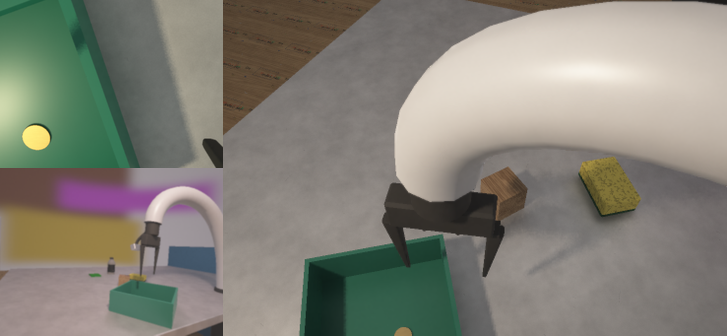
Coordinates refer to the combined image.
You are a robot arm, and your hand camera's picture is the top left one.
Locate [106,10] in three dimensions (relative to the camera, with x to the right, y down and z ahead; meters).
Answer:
(-0.004, -0.055, 0.188)

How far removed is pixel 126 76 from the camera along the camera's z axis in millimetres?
207

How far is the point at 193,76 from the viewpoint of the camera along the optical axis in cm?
20.8

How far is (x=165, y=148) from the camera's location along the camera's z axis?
0.23 meters

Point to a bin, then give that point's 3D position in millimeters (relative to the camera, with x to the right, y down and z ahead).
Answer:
[18,93], at (-77, 8, 206)

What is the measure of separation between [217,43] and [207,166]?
110 mm

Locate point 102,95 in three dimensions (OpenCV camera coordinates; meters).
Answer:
(-0.005, 0.006, 0.140)

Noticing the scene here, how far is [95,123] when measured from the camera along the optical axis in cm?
21.7

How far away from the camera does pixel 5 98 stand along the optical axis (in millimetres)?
207

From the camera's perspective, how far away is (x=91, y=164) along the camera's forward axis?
23.1 cm

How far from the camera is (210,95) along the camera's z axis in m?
0.21

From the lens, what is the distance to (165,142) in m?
0.23

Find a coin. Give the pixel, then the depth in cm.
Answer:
(36,137), 21.8 cm
